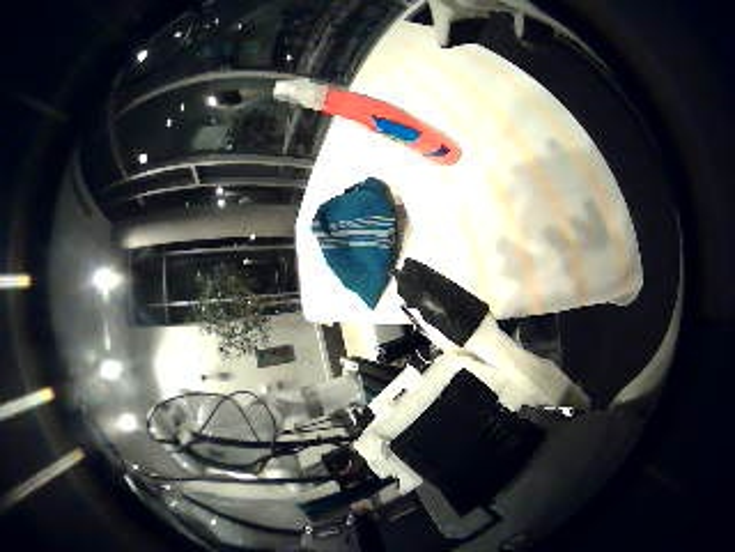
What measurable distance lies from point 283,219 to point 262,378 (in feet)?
8.771

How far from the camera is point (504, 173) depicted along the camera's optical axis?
0.580 ft

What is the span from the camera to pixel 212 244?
2.581 meters

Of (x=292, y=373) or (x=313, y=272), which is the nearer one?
(x=313, y=272)

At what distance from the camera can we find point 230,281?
1.906 meters

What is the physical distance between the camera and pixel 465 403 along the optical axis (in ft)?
0.661

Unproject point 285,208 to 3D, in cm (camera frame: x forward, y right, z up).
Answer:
(265.0, -136.3, 105.6)

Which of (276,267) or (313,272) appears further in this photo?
(276,267)

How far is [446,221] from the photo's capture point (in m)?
0.270

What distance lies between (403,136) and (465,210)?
14.1 centimetres

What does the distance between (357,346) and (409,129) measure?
131.8 cm

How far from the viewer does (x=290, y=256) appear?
336.5cm

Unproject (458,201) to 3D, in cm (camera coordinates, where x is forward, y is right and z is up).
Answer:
(24.7, 14.4, 11.2)

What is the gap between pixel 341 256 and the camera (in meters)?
0.415

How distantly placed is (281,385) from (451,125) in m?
3.527

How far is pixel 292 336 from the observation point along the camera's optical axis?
2850 mm

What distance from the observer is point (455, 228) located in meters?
0.257

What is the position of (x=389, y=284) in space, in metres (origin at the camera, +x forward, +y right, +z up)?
(0.412, 0.051, -0.030)

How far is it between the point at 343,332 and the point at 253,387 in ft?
7.546

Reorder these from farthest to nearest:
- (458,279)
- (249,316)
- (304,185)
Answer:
(304,185) → (249,316) → (458,279)

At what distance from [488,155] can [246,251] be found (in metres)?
3.744

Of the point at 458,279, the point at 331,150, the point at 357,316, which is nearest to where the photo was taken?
the point at 458,279
